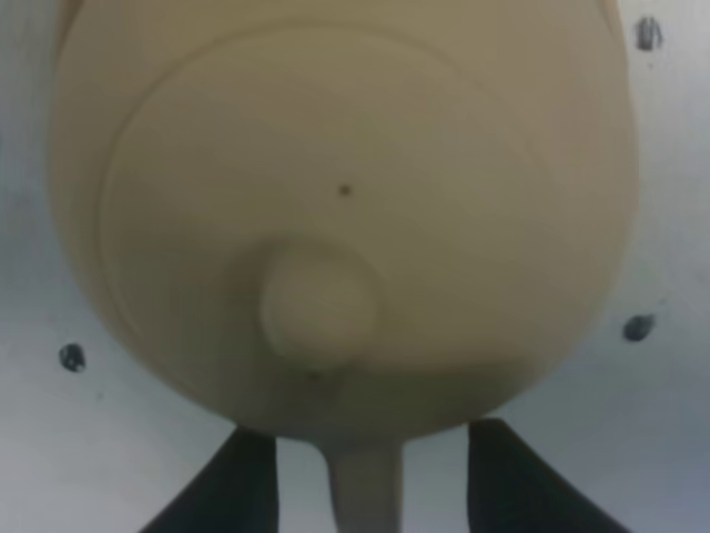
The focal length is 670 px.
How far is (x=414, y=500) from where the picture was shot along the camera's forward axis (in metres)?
0.191

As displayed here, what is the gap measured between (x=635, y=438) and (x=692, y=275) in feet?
0.156

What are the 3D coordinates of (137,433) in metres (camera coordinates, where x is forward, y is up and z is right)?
(0.183, -0.044, -0.060)

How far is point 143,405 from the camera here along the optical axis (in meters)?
0.178

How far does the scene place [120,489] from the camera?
0.194 meters

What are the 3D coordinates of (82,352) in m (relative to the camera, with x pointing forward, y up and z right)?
(0.171, -0.020, -0.070)

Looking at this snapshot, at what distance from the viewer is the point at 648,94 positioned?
0.428ft

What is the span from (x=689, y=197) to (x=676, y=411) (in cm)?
5.8

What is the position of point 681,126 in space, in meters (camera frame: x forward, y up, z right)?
(0.133, 0.028, 0.063)

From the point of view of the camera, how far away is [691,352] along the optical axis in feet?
0.522

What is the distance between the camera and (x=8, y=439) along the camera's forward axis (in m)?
0.187

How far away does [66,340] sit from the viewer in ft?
0.554

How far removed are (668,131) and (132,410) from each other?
14.4cm

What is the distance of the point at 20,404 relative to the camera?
0.180 m

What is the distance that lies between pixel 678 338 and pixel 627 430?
0.095ft

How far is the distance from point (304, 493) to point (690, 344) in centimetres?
10.8

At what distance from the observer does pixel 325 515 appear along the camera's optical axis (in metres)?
0.195

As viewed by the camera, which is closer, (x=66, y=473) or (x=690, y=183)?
(x=690, y=183)

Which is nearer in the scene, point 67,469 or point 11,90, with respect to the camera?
point 11,90

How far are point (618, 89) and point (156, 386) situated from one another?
0.421 ft

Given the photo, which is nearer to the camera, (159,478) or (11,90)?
(11,90)
